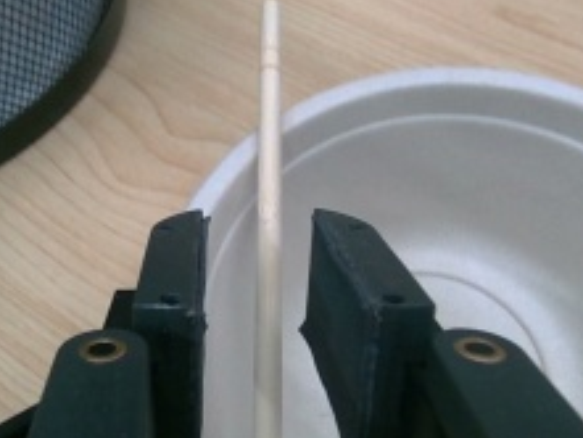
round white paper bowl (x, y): column 579, row 207
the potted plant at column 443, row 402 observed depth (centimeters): not in this picture
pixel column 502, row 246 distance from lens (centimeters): 17.7
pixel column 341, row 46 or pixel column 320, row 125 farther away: pixel column 341, row 46
